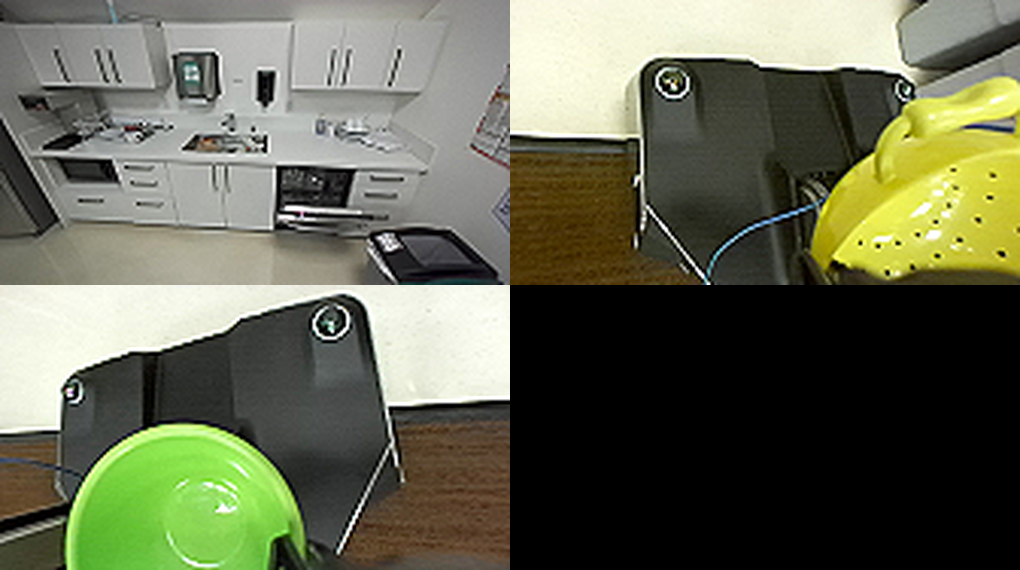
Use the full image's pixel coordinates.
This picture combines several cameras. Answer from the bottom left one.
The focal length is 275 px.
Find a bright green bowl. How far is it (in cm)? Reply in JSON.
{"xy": [183, 508], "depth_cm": 17.4}
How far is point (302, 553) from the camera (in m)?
0.132
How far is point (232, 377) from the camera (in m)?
0.463
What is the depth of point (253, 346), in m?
0.457
